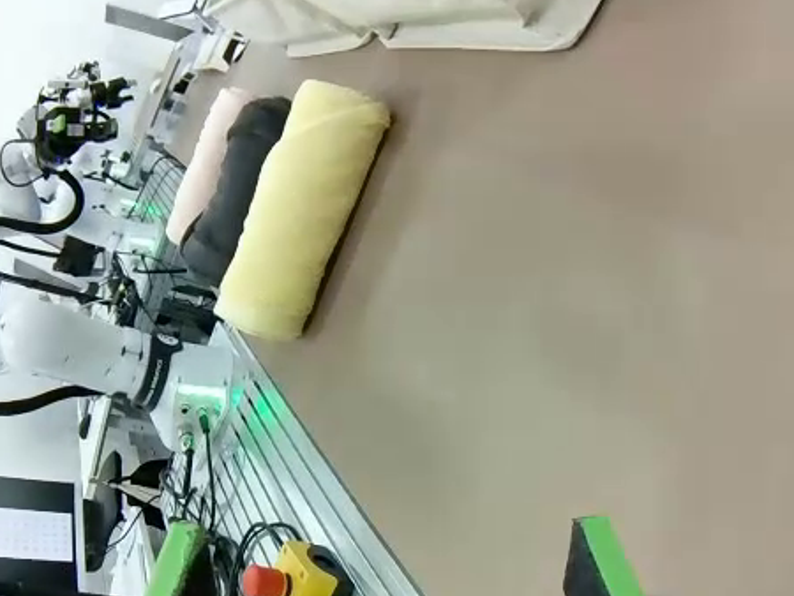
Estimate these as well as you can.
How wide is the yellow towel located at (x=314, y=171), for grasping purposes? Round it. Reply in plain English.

The physical width of the yellow towel located at (x=314, y=171) comes out to 3 inches.

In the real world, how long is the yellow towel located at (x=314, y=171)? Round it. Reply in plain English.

Taking its longest dimension, the yellow towel located at (x=314, y=171) measures about 8 inches.

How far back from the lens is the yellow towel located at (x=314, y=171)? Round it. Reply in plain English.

The z-distance from the camera to the yellow towel located at (x=314, y=171) is 18 inches.

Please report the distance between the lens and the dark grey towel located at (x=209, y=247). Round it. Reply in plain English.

The z-distance from the camera to the dark grey towel located at (x=209, y=247) is 25 inches.

